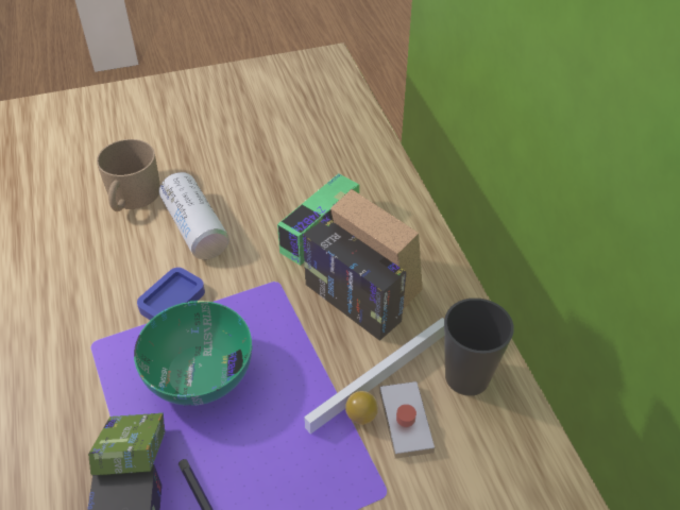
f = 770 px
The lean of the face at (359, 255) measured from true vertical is 90°.
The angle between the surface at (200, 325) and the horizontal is 51°.
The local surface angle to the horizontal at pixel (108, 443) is 37°.
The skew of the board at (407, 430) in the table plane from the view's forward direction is 9°.
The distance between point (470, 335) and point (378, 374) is 11.6 cm.
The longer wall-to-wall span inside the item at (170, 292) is 6.3 cm.
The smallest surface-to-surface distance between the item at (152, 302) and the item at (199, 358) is 2.4 cm.
